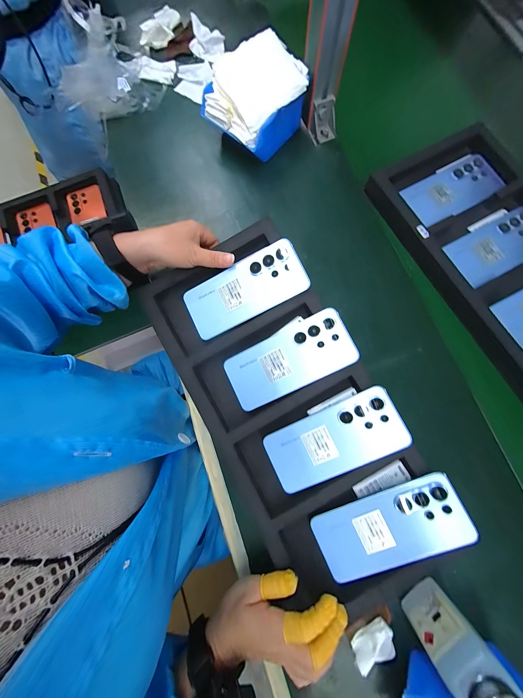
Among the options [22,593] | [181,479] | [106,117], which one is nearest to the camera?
[22,593]

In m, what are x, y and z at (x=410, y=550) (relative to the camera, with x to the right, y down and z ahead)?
(0.174, 0.235, 0.260)

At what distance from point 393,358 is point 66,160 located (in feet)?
3.712

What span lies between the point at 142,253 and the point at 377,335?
0.348m

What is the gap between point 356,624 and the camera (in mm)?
280

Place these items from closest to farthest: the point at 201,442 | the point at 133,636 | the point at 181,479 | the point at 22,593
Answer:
1. the point at 22,593
2. the point at 133,636
3. the point at 181,479
4. the point at 201,442

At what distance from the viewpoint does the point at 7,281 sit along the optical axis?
0.683ft

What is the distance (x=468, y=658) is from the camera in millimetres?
206

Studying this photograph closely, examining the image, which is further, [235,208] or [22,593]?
[235,208]

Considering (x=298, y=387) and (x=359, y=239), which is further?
(x=359, y=239)

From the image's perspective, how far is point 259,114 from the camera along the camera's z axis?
13.23 inches

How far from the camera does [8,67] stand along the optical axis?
21.72 inches

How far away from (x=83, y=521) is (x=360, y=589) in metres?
0.306

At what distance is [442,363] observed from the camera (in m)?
0.348

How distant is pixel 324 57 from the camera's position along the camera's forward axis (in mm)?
317

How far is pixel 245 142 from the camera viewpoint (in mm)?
348

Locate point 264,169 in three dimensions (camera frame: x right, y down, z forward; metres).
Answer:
(0.005, -0.316, 0.392)

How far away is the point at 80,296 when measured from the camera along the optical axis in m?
0.269

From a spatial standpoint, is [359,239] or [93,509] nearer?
[93,509]

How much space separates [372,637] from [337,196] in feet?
1.995

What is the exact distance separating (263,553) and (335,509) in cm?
10.7

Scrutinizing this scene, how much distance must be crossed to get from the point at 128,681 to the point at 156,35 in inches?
34.94

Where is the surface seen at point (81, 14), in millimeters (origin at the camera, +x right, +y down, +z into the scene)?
(-277, -514, 343)
